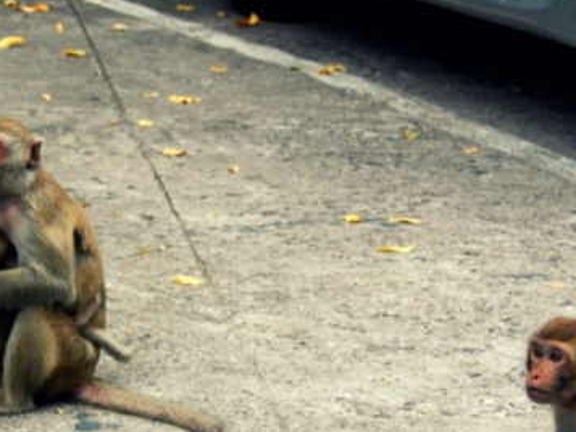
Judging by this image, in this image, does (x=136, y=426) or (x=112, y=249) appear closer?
(x=136, y=426)

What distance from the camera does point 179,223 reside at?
613 centimetres

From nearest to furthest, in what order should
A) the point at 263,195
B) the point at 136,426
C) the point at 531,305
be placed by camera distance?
1. the point at 136,426
2. the point at 531,305
3. the point at 263,195

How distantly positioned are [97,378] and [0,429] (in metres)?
0.41

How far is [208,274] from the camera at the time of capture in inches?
221

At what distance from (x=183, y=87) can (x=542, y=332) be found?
14.8 ft

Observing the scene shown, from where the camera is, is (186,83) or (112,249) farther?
(186,83)

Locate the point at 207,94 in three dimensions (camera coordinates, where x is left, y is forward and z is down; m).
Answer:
(0.35, 7.83, -0.53)

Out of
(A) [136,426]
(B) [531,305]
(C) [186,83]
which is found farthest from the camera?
(C) [186,83]

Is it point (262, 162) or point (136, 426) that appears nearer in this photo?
point (136, 426)

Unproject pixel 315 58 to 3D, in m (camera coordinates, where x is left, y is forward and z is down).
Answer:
(-0.13, 8.58, -0.74)

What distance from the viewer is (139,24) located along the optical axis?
9.19 metres

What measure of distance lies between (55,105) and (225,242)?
1.91 meters

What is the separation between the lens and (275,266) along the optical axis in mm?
5694

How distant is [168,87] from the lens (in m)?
7.92

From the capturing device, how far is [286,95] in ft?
25.7

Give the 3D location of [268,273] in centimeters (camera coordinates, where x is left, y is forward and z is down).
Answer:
(6, 563, 18)

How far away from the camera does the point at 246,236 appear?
5988 mm

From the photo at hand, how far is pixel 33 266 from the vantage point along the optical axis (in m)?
4.55

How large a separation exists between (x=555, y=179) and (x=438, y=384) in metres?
2.10

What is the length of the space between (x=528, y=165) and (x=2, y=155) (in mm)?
2883

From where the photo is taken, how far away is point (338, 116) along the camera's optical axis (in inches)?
296

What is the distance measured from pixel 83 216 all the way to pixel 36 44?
4064 millimetres
